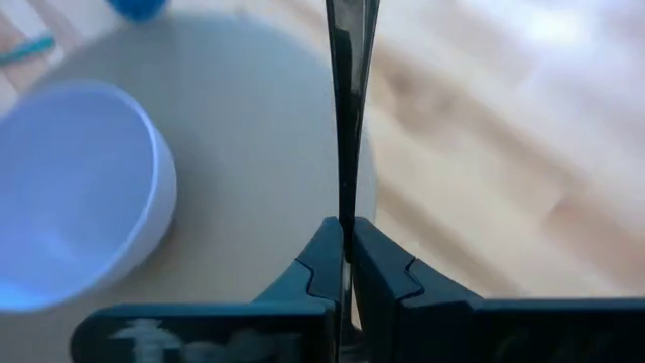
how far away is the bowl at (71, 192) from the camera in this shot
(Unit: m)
Roughly 0.267 m
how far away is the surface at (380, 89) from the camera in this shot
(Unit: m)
Roughly 0.286 m
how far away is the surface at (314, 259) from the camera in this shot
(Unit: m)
Roughly 0.075 m
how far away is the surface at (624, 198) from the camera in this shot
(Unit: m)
Roughly 0.235 m
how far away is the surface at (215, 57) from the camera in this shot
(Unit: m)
Roughly 0.316 m
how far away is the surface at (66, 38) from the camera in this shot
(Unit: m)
Roughly 0.349 m
